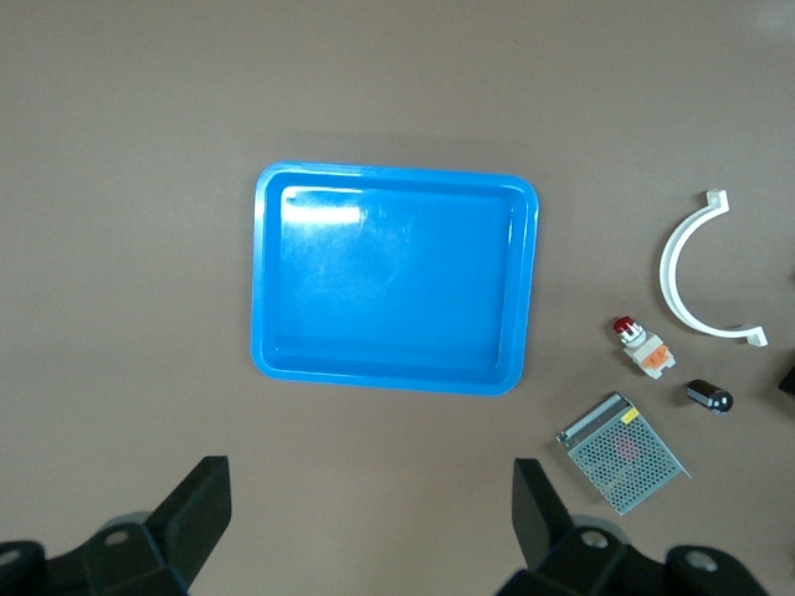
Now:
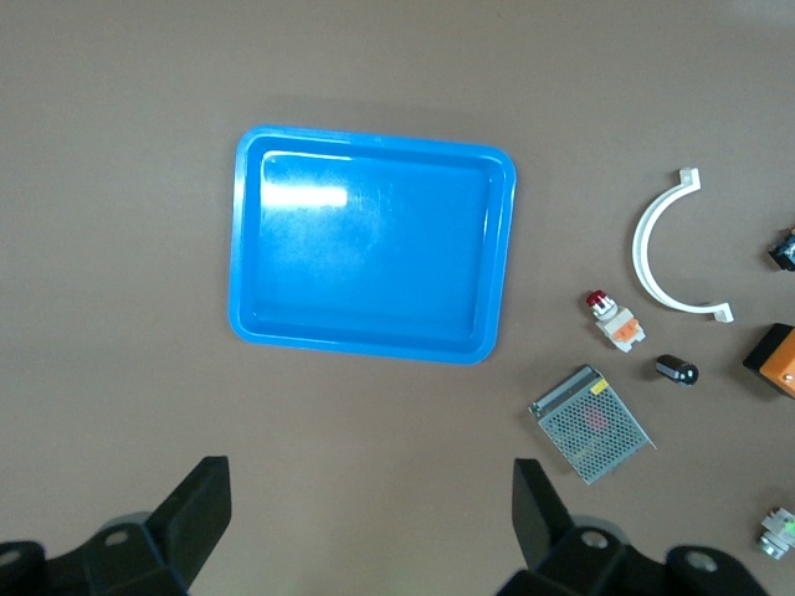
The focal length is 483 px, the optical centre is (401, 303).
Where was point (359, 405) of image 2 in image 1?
[384, 438]
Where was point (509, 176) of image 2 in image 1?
[532, 205]
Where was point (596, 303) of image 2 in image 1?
[624, 330]
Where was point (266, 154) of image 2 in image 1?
[286, 189]
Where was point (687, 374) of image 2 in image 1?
[721, 401]
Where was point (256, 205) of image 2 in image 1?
[276, 240]
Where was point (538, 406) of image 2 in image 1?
[566, 435]
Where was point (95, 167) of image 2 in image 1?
[116, 206]
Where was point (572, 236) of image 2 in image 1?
[597, 262]
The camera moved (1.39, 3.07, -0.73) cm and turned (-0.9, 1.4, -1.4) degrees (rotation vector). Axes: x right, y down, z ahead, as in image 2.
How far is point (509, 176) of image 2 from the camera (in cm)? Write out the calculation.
Match in image 1: (532, 205)
Lens distortion: small
Without the rotation = (532, 205) rotated by (0.9, -1.4, 1.4) degrees = (522, 201)
Disparity in y = 201 - 176 = 25 px
Pixels from centre = 201 - 303 = -102 px
Depth = (focal length × move down - pixels from centre × move ahead) / disparity = (483 × 3.07 - (-102) × (-0.73)) / 25 = (1482.81 - 74.46) / 25 = 1408.35 / 25 = 56.3 cm
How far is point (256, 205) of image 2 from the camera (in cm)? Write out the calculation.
Match in image 1: (276, 240)
Lens distortion: small
Without the rotation = (276, 240) rotated by (0.9, -1.4, 1.4) degrees = (265, 229)
Disparity in y = 229 - 205 = 24 px
Pixels from centre = 229 - 303 = -74 px
Depth = (focal length × move down - pixels from centre × move ahead) / disparity = (483 × 3.07 - (-74) × (-0.73)) / 24 = (1482.81 - 54.02) / 24 = 1428.79 / 24 = 59.5 cm
